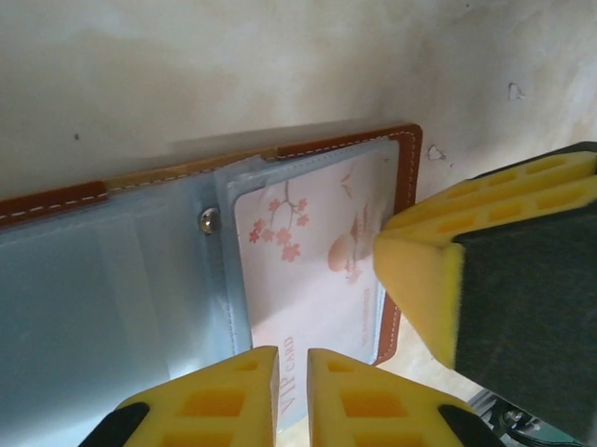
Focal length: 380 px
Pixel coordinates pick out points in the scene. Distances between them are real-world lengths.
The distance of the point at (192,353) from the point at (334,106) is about 8.0 centimetres.
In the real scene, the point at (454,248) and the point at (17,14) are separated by 9.7 centimetres, point to point.
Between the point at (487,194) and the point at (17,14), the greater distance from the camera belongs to the point at (487,194).
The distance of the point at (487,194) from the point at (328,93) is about 5.7 centimetres.
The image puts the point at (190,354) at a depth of 10.0 centimetres.
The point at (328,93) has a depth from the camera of 10.6 centimetres.
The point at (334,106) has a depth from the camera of 10.9 centimetres.
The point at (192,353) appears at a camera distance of 10.0 centimetres.
